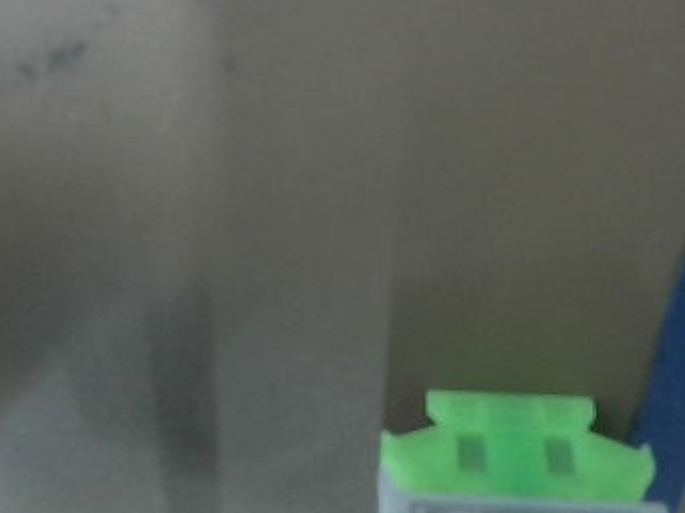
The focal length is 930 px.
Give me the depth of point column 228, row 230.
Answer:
12.3 centimetres.
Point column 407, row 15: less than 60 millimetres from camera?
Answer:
No.
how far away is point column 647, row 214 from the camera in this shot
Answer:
11.8 centimetres.
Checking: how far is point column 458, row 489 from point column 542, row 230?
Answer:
3.5 centimetres.
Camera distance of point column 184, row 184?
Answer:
11.9 centimetres.
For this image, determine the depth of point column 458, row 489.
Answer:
11.9 centimetres.
